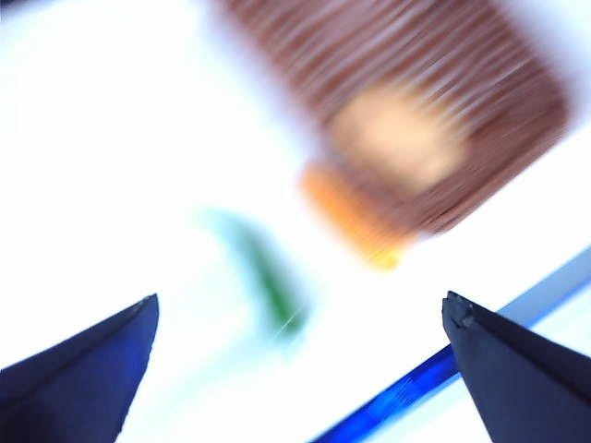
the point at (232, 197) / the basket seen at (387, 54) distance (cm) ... 20.3
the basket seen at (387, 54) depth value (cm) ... 39.9
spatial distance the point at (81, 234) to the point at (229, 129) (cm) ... 17.8
